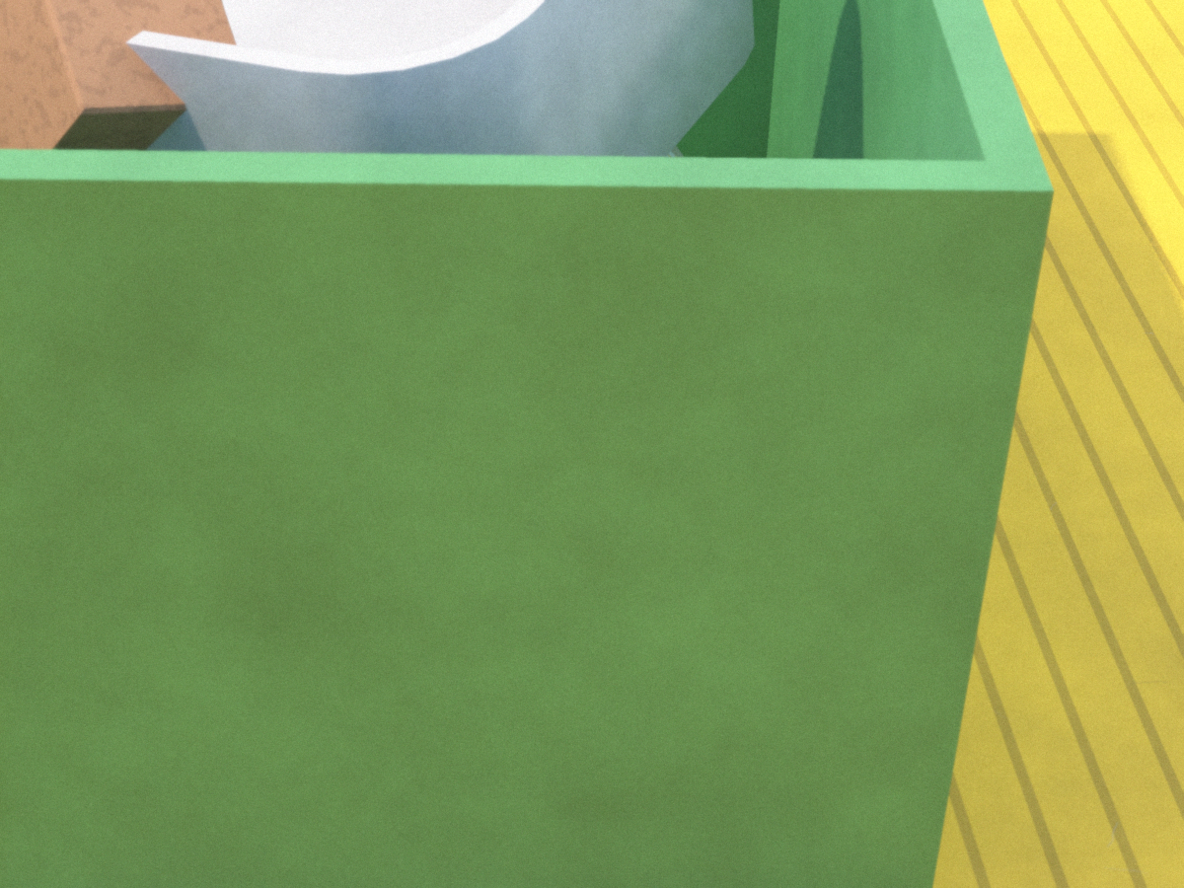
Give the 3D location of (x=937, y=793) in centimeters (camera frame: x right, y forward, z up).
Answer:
(6.9, 44.2, -6.9)

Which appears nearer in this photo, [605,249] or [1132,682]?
[605,249]

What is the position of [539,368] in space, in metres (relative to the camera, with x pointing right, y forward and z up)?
(-0.009, 0.379, 0.013)

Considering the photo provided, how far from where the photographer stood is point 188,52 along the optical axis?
400 millimetres

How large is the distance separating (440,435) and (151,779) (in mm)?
102

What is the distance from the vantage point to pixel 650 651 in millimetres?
418

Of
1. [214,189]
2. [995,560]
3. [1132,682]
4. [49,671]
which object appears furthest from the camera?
[995,560]

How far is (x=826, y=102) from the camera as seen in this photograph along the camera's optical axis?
1.825 feet

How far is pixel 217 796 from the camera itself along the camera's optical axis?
0.438 m

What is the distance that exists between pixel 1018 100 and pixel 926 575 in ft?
0.287

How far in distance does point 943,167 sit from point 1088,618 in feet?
0.659

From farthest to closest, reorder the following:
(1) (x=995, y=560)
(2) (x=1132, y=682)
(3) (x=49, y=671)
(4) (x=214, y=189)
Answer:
(1) (x=995, y=560) → (2) (x=1132, y=682) → (3) (x=49, y=671) → (4) (x=214, y=189)

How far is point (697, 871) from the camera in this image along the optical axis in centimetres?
45.4

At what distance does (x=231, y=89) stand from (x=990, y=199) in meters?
0.137

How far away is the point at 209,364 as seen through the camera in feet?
1.235

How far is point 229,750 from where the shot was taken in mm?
431

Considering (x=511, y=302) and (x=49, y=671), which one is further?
(x=49, y=671)

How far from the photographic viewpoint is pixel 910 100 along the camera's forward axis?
17.25 inches

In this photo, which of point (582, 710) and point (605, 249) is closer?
point (605, 249)

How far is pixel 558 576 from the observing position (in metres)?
0.406

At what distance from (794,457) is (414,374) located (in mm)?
68

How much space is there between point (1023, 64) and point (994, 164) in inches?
16.43

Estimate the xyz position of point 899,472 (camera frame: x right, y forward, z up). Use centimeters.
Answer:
(5.4, 39.4, -0.5)
